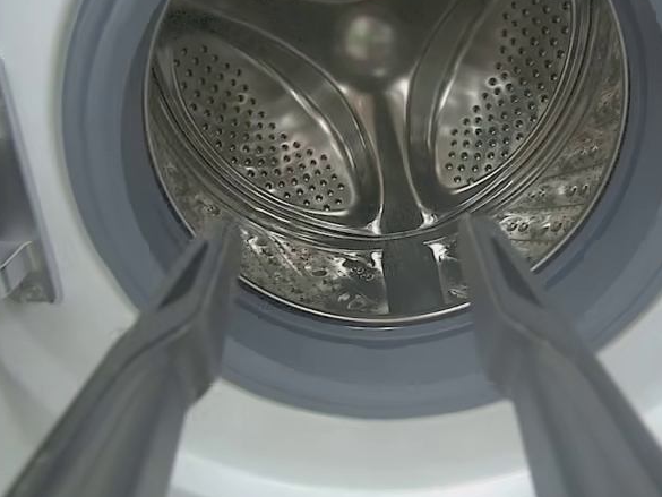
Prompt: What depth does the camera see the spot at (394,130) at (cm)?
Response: 68.7 centimetres

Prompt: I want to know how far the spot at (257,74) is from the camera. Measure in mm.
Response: 657 millimetres

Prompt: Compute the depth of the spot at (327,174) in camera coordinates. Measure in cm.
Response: 72.7 centimetres

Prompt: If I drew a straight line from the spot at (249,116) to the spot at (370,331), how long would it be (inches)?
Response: 14.7 inches

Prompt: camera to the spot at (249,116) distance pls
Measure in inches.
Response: 27.4 inches

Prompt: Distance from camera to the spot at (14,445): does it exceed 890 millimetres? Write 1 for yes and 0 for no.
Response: 0

